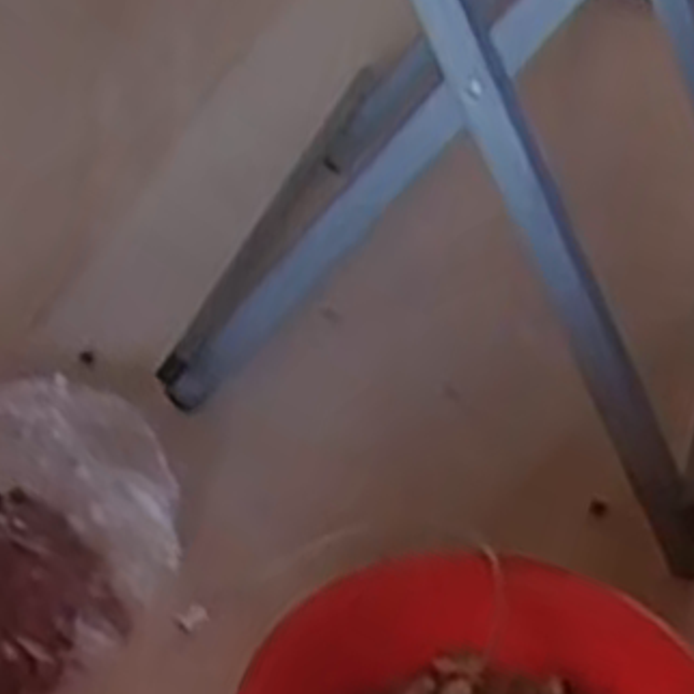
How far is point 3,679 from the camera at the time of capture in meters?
0.964

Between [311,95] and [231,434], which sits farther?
[311,95]

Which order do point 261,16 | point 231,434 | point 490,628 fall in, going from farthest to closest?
point 261,16 > point 231,434 > point 490,628

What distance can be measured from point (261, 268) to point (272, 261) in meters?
0.014

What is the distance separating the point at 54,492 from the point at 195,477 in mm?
156

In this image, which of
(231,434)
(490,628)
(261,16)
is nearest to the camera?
(490,628)

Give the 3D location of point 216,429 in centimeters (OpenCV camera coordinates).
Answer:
(-10.2, 6.5, 121.2)

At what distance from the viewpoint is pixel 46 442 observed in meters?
1.084

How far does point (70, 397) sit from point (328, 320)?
0.938 feet

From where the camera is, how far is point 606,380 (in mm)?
982

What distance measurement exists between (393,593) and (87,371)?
0.397m

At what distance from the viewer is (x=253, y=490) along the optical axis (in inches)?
48.14

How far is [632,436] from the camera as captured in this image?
100.1 cm

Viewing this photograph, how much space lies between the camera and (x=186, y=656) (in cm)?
102.1

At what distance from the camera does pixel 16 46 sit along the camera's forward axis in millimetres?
1119

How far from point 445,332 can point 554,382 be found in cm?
10.0

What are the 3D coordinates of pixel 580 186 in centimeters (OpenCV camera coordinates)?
(21.9, -15.0, 144.4)

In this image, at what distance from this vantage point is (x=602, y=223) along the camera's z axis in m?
1.437

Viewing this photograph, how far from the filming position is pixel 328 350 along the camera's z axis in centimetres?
133.4

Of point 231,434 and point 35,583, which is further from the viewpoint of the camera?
point 231,434

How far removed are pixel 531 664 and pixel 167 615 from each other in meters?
0.243

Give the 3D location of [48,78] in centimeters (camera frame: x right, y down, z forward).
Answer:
(-22.8, -20.5, 117.3)
